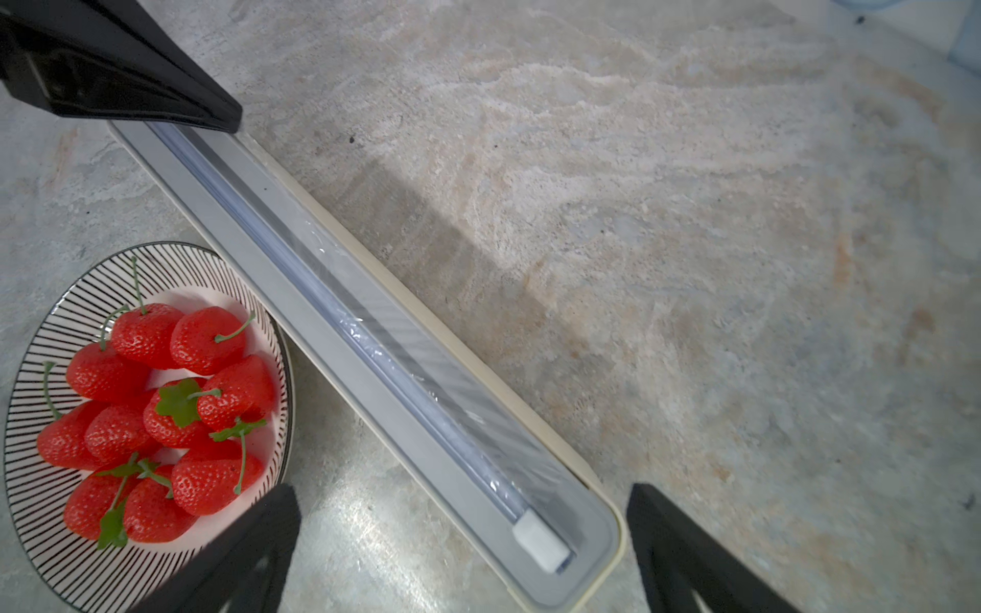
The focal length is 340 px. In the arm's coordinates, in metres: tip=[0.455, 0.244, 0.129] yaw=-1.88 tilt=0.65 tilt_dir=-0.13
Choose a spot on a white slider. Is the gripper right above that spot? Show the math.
White slider: pixel (538, 541)
Going straight down, the gripper lands at: (488, 457)
Error right in the picture ≈ 0.021 m
Error up in the picture ≈ -0.028 m
Picture right, in the arm's axes = (cos(yaw), sin(yaw)) = (cos(-1.88), sin(-1.88)) = (-0.304, -0.953)
Picture up, in the arm's axes = (-sin(yaw), cos(yaw)) = (0.953, -0.304)
Move = error right × picture right + error up × picture up = 0.021 × (-0.304, -0.953) + (-0.028) × (0.953, -0.304) = (-0.033, -0.012) m
Goal = tip + move = (0.455, 0.244) + (-0.033, -0.012) = (0.422, 0.232) m
Length of the move = √((-0.033)² + (-0.012)²) = 0.035 m
Lined up (within 0.02 m)? 0.035 ≥ 0.02, so no
